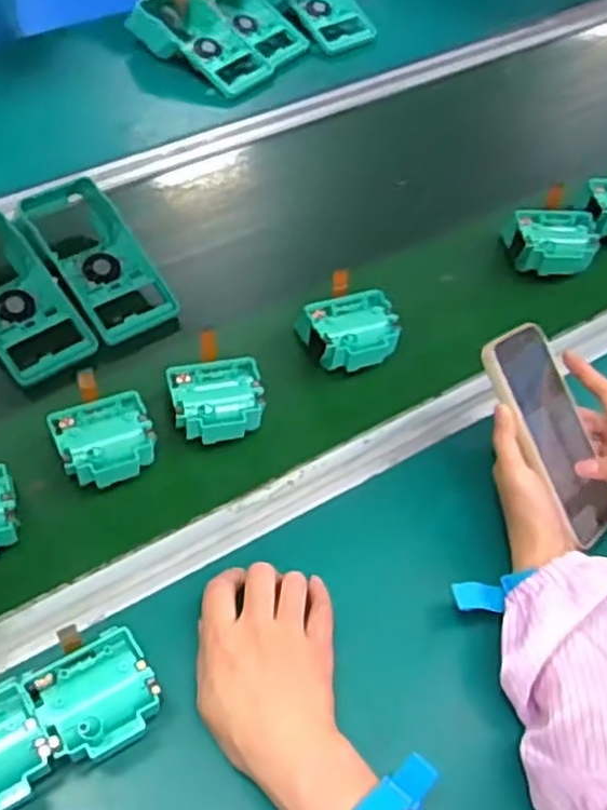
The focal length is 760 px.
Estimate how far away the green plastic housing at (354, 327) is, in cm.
67.3
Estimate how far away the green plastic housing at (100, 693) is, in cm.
47.9
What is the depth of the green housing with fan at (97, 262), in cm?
72.8
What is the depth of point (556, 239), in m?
0.738
